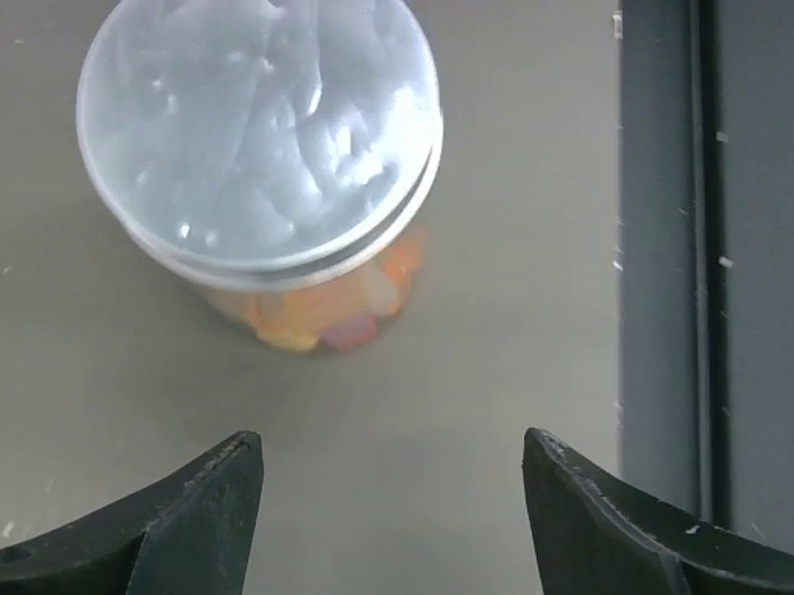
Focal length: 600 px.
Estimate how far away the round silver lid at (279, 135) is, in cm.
13.6
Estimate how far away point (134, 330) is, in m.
0.231
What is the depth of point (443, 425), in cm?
22.4
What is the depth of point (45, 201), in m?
0.239
